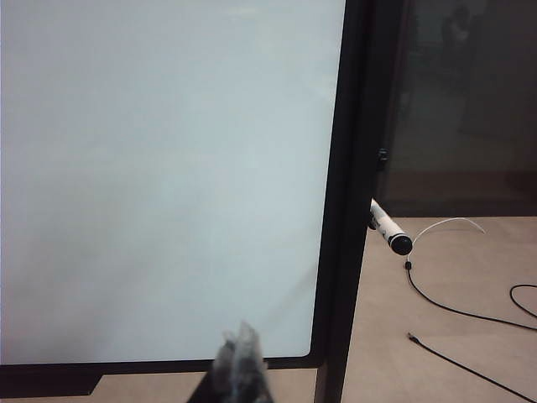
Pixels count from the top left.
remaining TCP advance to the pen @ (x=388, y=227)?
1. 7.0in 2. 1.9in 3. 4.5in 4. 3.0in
1. 7.0in

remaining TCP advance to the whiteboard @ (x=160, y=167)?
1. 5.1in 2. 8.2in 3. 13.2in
2. 8.2in

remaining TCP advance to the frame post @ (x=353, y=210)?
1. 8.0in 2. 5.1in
1. 8.0in

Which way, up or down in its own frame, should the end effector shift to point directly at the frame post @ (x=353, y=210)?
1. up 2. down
2. down

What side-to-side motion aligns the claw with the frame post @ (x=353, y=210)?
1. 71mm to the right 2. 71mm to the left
1. 71mm to the right

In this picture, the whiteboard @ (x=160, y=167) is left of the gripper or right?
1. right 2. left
2. left

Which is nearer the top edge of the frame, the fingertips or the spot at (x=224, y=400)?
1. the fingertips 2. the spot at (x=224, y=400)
1. the fingertips

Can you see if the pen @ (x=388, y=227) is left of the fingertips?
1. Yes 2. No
2. No

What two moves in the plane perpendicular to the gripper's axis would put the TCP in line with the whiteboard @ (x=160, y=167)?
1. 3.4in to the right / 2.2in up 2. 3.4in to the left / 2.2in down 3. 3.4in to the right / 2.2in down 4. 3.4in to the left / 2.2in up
2. 3.4in to the left / 2.2in down

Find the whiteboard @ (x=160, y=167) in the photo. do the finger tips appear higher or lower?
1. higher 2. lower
2. lower

